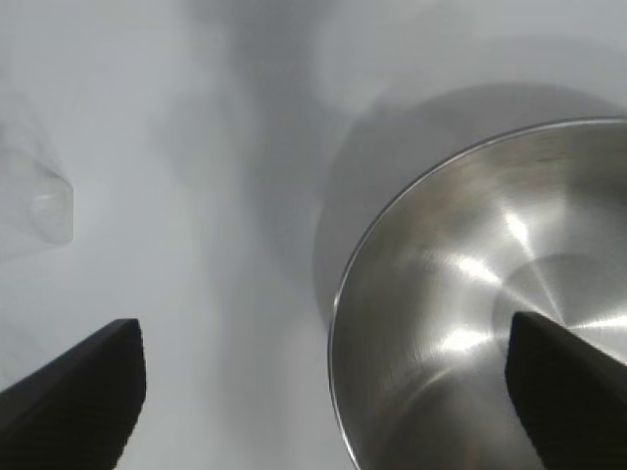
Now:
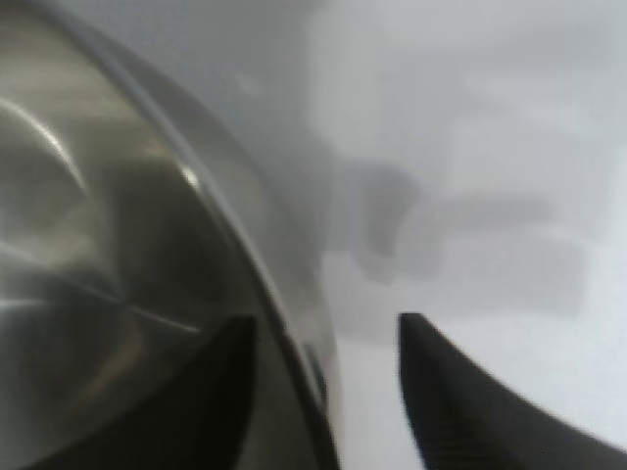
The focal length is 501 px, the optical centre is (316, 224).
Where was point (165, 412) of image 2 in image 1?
on the gripper
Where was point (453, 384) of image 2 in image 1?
on the gripper
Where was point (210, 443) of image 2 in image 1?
on the gripper
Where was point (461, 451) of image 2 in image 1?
on the gripper
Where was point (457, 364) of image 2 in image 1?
on the gripper
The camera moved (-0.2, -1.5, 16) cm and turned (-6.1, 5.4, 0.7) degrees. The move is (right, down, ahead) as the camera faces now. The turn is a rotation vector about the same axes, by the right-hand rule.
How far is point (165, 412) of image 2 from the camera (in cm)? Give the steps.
Same point in image 1: it moves with the camera, so can't triangulate
Depth by eye ≈ 7.8 cm
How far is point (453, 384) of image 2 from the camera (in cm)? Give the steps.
Same point in image 1: it moves with the camera, so can't triangulate
Depth by eye ≈ 8.6 cm
